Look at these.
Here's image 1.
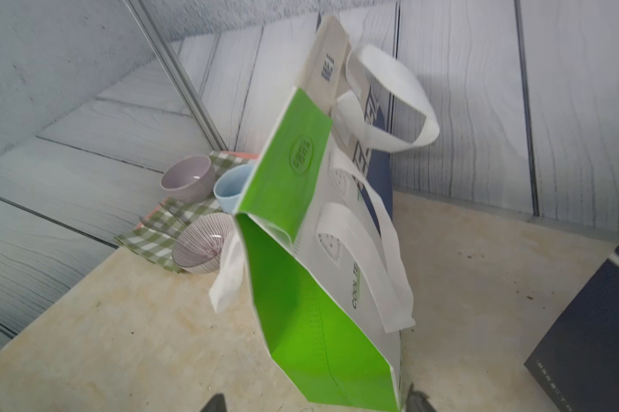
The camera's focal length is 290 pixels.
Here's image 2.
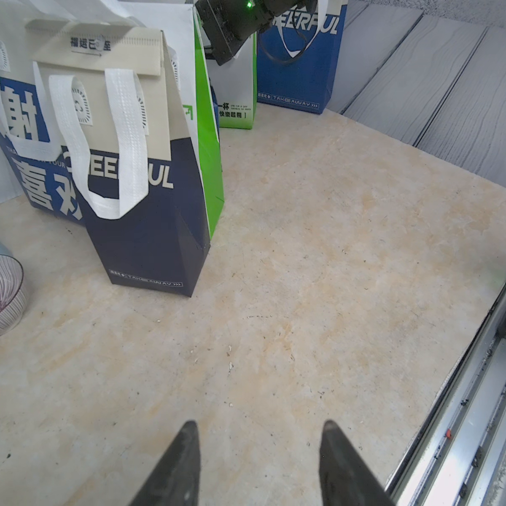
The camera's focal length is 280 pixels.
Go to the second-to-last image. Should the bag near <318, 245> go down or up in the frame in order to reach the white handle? Up
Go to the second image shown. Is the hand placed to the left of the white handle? No
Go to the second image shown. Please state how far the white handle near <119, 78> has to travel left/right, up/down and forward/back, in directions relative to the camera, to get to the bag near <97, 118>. 34 mm left, 14 mm down and 30 mm forward
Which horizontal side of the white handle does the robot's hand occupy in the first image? Left
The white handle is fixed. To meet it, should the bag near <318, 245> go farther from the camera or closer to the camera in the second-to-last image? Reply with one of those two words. Farther
